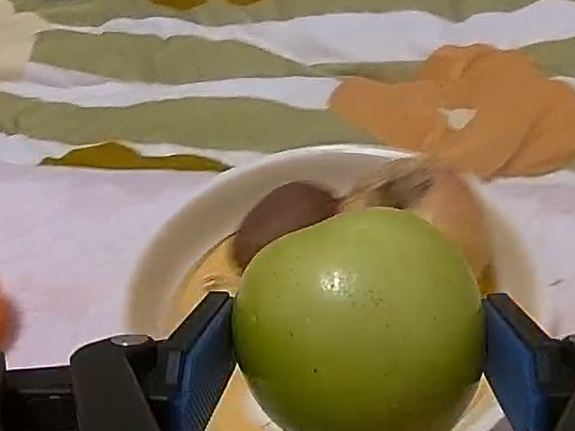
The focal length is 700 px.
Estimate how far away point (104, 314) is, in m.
0.35
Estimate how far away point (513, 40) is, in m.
0.83
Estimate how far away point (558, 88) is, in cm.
75.6
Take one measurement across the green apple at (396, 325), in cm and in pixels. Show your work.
Real size ≈ 4.6 cm
Endpoints: (248, 382), (479, 295)
Size in pixels = √((479 − 248)² + (382 − 295)²) = 247 px
